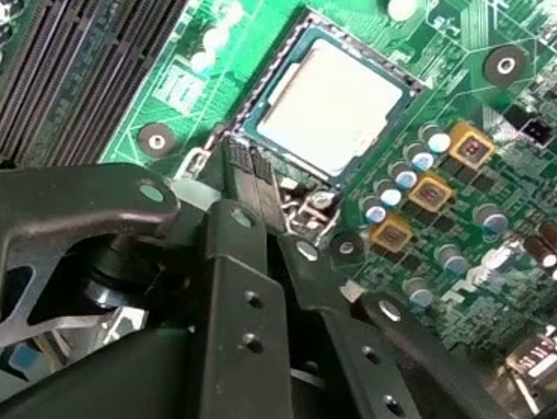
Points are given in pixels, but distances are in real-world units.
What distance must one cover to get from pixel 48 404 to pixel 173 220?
0.173 ft

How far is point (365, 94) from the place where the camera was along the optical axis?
17.7 cm

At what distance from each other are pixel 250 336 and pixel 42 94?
12.0 centimetres

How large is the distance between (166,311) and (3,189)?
0.038m

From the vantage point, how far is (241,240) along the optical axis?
0.378 feet

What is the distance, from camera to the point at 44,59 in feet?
0.542

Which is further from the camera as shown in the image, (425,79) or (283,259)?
(425,79)

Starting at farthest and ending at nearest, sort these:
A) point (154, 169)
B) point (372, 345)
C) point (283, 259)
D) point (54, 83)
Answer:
point (154, 169) > point (54, 83) > point (283, 259) > point (372, 345)

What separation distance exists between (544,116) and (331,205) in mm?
68

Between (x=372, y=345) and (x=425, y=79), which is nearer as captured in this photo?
(x=372, y=345)

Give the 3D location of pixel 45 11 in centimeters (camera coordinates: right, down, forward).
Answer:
(-6.4, -5.5, 16.0)

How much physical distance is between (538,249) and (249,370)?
158 millimetres

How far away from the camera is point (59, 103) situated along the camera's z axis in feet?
0.568

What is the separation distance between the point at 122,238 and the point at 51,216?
0.064ft

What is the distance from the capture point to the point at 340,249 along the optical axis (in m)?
0.211

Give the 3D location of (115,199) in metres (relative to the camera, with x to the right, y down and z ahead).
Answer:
(-0.029, -0.002, 0.104)

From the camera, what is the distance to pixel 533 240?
0.211 meters

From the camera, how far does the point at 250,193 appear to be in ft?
0.472

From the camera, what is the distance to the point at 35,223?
8.6 centimetres

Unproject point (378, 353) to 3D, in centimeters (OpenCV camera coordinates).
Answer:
(1.6, 2.4, 10.0)

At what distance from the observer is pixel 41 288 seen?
3.77 inches

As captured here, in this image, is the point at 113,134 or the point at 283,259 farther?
the point at 113,134

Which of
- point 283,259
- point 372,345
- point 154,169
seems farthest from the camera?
point 154,169
